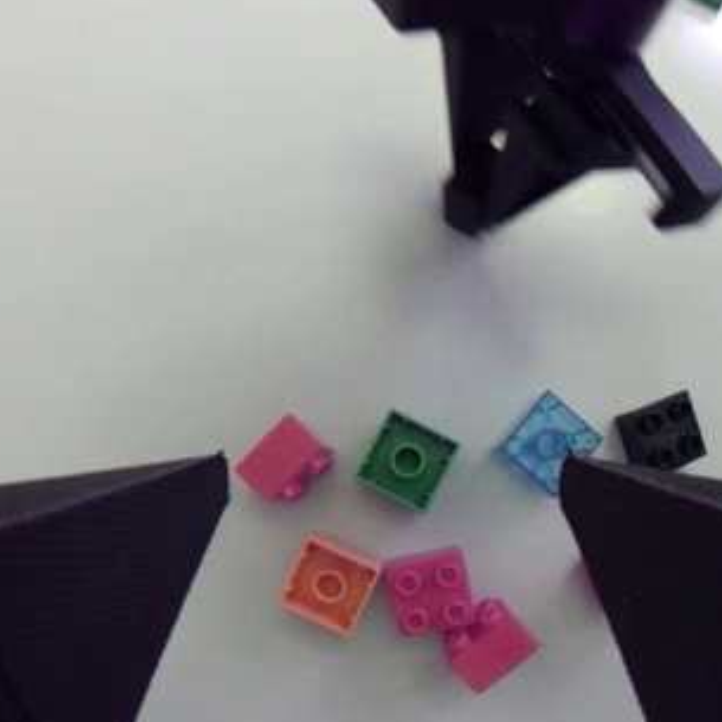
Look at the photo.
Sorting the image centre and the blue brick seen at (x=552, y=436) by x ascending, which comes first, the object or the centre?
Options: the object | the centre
the centre

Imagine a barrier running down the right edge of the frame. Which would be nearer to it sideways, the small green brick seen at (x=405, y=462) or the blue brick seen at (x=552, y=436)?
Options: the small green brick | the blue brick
the blue brick

